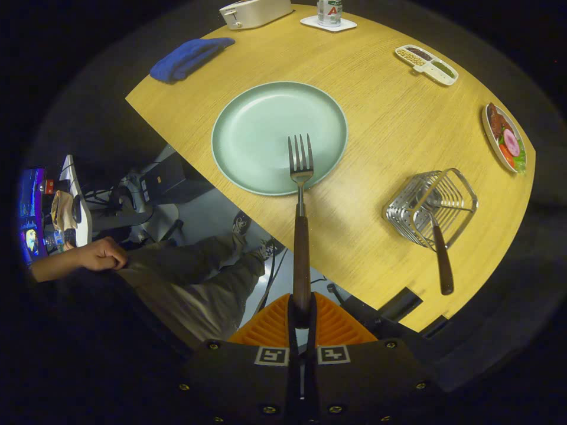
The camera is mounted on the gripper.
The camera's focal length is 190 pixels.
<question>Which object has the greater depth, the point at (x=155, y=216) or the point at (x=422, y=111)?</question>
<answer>the point at (x=155, y=216)</answer>
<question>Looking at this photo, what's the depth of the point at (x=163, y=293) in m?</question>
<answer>0.289 m</answer>
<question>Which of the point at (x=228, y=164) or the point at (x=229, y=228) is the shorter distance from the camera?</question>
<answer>the point at (x=228, y=164)</answer>
